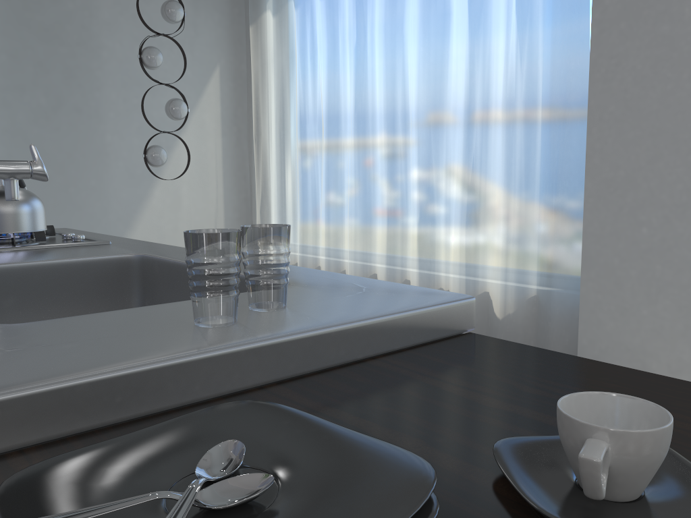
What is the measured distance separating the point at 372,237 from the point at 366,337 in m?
3.51

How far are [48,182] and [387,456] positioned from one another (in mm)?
4664

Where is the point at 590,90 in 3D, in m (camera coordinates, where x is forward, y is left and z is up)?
(2.87, -1.17, 0.81)

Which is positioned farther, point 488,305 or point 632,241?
point 488,305

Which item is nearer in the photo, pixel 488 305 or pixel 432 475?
pixel 432 475

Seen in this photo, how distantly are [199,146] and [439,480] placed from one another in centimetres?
505

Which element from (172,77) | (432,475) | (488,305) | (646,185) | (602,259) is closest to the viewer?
(432,475)

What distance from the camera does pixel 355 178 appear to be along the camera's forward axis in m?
4.28

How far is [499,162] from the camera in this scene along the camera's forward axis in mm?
3359

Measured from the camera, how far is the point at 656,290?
272 cm

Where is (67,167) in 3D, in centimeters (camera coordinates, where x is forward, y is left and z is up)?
(452, 210, 69)

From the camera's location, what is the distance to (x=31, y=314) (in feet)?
4.76

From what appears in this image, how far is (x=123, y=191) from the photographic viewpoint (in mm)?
4807

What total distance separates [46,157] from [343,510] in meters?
4.72

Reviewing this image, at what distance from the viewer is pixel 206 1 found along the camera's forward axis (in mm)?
5126

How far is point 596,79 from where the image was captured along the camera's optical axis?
285cm

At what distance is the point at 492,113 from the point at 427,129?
1.50 feet

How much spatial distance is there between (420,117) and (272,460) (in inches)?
139

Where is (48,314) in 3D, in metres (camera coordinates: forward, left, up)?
(1.48, 0.73, -0.14)

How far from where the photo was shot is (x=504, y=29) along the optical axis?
3255mm

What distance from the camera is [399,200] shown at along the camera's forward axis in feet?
13.2

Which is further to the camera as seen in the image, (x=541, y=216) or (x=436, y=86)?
(x=436, y=86)

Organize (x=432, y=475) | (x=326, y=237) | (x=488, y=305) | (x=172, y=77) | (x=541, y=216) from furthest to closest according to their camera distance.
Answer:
(x=172, y=77)
(x=326, y=237)
(x=488, y=305)
(x=541, y=216)
(x=432, y=475)
